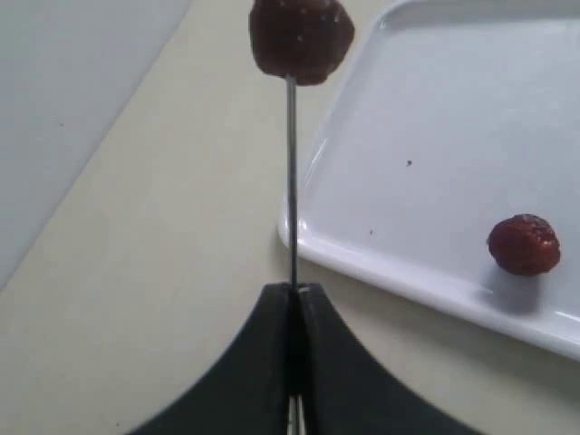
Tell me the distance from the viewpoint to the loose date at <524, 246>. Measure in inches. 7.2 inches
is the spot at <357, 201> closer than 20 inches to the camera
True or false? true
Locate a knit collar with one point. I can't tell, because I don't see any knit collar.
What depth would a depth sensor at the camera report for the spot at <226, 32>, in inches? 17.2 inches
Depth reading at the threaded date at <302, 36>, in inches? 3.6 inches
